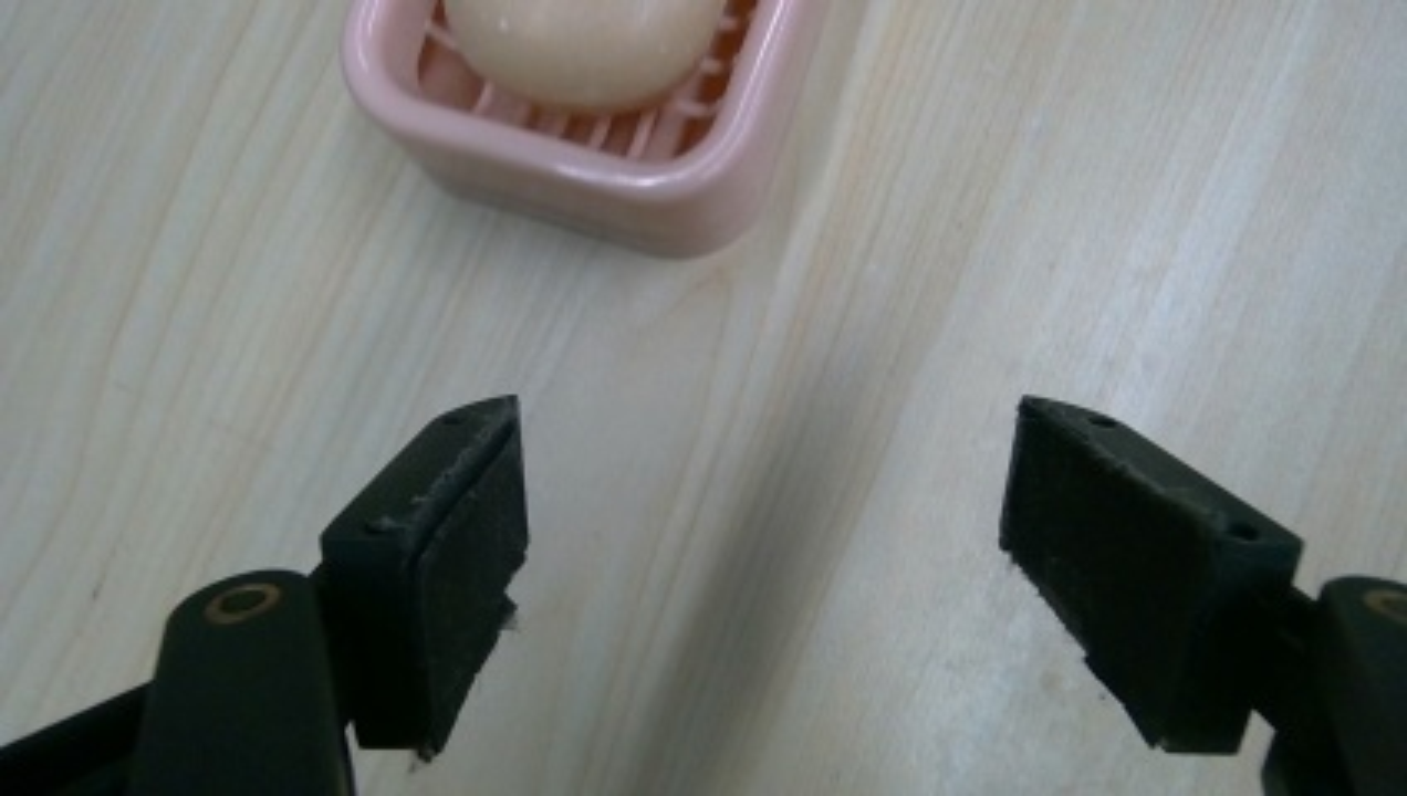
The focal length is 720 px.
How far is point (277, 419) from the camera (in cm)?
16.8
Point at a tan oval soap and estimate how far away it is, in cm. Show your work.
Position in the image: (579, 54)
Edge pixels: (462, 56), (701, 56)
Size in the image = 701 - 462 = 239 px
Physical size: about 4.5 cm
Distance = focal length * physical size / size in the image = 720 * 4.5 / 239 = 13.6 cm
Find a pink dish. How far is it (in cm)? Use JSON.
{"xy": [652, 177], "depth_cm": 13.0}
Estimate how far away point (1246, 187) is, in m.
0.153
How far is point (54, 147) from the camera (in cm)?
18.0
